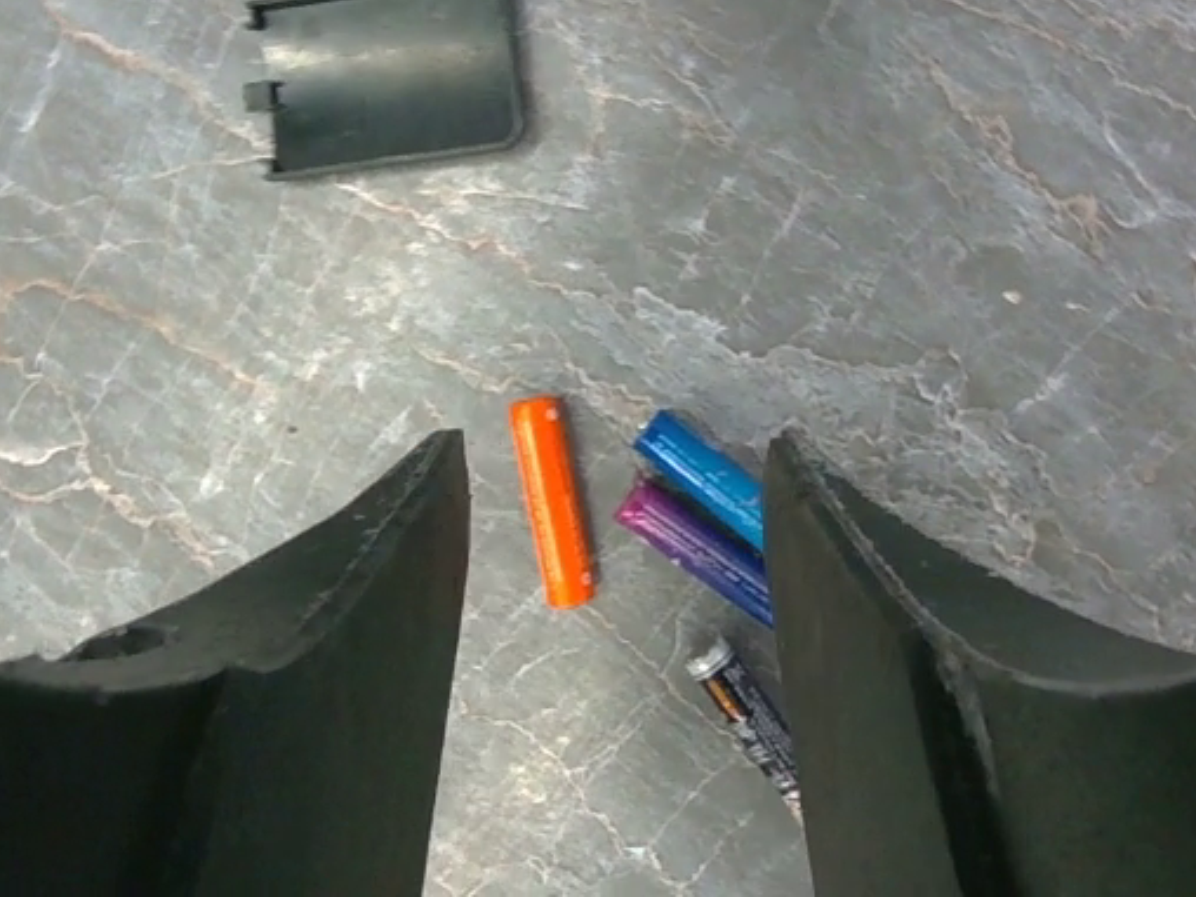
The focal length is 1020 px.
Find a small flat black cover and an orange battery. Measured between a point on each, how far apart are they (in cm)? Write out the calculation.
Small flat black cover: at (391, 69), depth ~ 21.9 cm
Orange battery: at (552, 500), depth ~ 20.8 cm
Offset across the image ~ 9.8 cm
Depth offset = 21.9 - 20.8 = 1.1 cm
Distance = sqrt(offset across the image**2 + depth offset**2) = sqrt(9.8**2 + 1.1**2) = 9.9 cm
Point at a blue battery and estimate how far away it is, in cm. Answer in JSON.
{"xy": [705, 476], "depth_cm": 20.4}
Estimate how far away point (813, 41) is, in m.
0.21
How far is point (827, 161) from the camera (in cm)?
21.1
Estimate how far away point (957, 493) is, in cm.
20.9
